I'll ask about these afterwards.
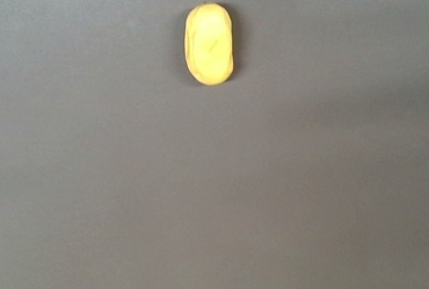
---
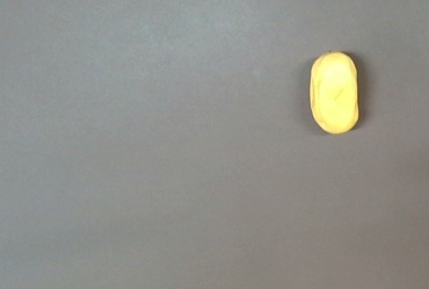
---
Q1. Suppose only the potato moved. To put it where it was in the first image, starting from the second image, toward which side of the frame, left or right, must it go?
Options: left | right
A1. left

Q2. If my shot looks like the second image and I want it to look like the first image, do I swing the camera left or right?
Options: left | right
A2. right

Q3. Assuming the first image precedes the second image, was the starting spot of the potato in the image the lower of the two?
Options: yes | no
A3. no

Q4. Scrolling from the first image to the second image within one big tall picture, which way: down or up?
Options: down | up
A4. up

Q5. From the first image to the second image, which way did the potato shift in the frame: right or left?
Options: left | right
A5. right

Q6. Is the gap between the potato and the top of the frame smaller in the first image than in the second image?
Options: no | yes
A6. yes

